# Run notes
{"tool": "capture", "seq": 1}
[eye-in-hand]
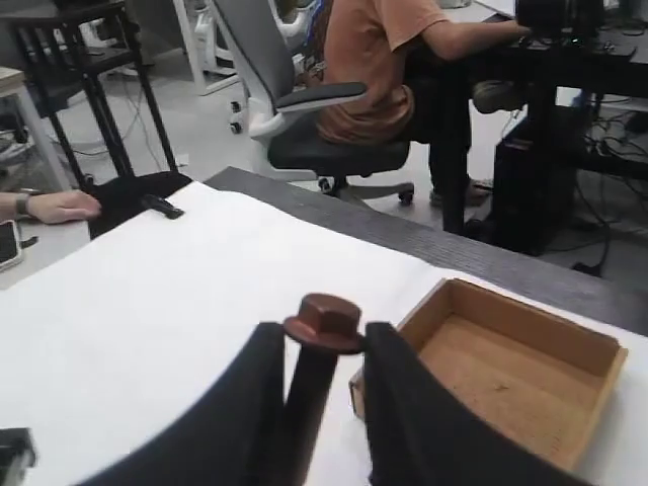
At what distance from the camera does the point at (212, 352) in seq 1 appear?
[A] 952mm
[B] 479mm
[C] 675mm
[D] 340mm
B
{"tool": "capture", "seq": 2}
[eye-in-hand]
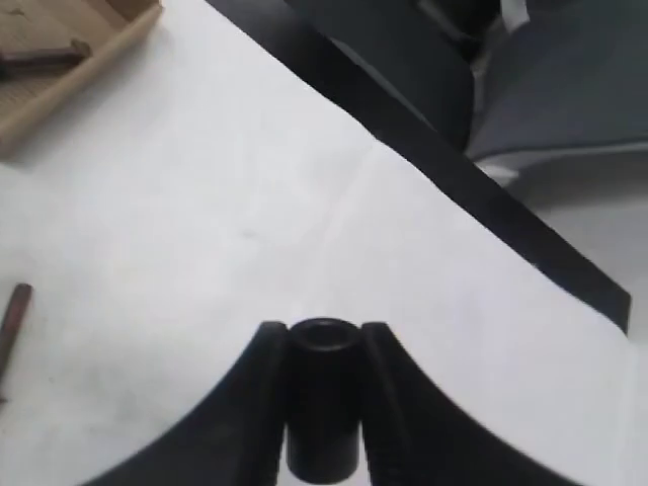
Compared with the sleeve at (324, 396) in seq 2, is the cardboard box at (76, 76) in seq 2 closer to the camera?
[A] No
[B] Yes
A
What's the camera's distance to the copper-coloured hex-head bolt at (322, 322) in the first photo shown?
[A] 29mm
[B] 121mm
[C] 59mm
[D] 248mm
B
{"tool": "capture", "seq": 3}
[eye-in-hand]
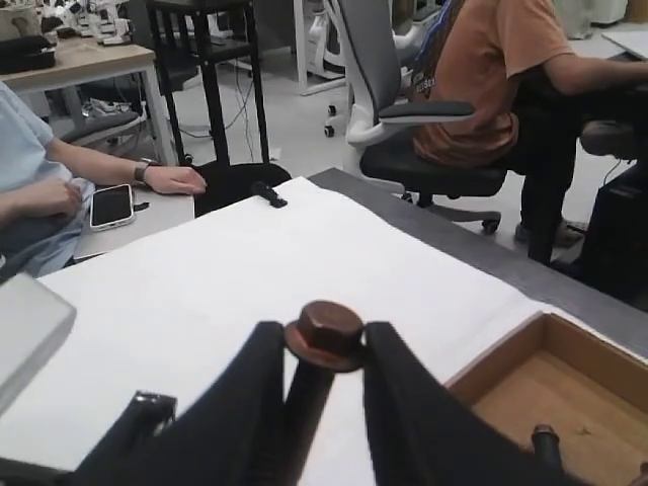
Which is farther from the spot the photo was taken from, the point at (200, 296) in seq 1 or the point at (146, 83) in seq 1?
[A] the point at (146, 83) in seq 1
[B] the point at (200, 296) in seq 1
A
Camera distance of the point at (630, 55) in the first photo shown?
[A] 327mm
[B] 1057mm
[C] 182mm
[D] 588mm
B
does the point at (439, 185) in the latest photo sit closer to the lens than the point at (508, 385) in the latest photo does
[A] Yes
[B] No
B
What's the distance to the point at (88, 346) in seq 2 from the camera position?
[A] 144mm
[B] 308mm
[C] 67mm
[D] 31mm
B
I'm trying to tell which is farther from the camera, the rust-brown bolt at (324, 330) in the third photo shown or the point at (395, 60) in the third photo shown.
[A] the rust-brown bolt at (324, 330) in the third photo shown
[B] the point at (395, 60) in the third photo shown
B
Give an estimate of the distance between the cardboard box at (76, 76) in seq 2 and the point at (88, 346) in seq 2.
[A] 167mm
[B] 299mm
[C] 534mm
A
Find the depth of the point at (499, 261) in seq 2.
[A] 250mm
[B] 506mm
B
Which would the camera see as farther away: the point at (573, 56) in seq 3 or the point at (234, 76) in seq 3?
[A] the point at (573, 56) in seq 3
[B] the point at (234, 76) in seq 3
B
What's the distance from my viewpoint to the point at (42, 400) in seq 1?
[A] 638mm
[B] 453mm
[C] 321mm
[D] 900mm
B
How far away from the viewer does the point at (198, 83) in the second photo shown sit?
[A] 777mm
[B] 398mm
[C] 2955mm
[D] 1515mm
B
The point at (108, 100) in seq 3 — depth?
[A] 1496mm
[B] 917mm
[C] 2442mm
C
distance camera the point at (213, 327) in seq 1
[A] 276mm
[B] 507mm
B
